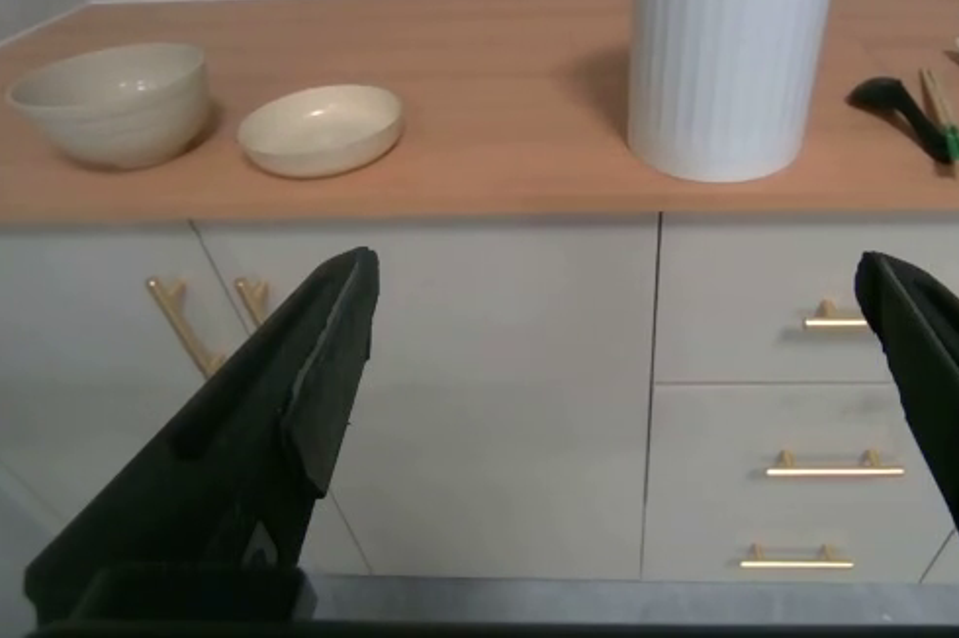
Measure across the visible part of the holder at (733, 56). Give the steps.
Physical size ≈ 13.1 cm
Edge pixels: (632, 53), (819, 59)
Apparent size = √((819 - 632)² + (59 - 53)²) = 187 px
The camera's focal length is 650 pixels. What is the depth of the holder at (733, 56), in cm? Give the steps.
Distance from the camera = focal length × physical size / apparent size = 650 × 13.1 / 187 = 45.5 cm
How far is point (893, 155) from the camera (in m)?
0.510
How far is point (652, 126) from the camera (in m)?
0.481
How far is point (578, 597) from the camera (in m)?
0.987
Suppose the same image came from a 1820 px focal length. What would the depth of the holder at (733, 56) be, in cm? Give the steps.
Distance from the camera = focal length × physical size / apparent size = 1820 × 13.1 / 187 = 127.5 cm
